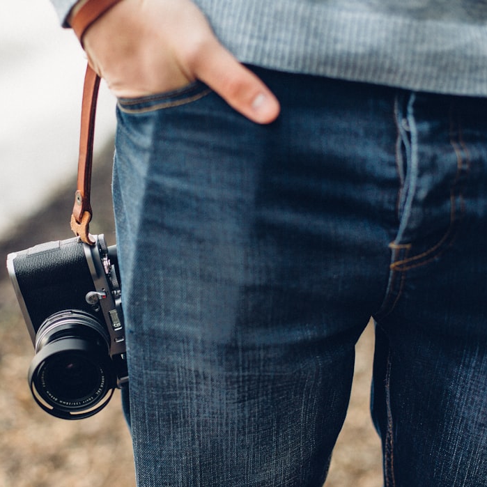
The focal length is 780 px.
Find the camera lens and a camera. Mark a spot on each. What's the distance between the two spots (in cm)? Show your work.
Camera lens: at (70, 364), depth ≈ 49.7 cm
Camera: at (72, 324), depth ≈ 49.9 cm
Difference in the image plane ≈ 2.6 cm
Depth difference = 49.9 - 49.7 = 0.2 cm
Total distance = √(difference in the image plane² + depth difference²) = √(2.6² + 0.2²) = 2.6 cm
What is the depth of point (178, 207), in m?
0.38
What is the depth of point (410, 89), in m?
0.37
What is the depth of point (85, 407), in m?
0.50
